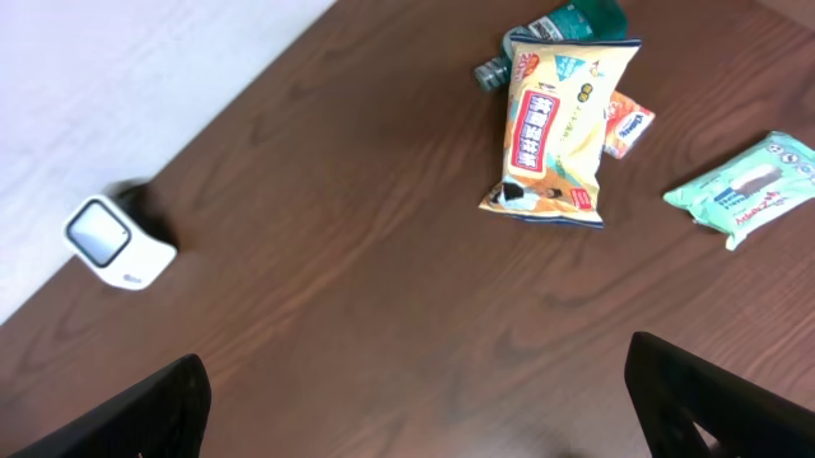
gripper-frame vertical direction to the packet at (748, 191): down
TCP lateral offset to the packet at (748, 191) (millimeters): 328 to the right
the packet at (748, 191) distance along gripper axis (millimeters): 302
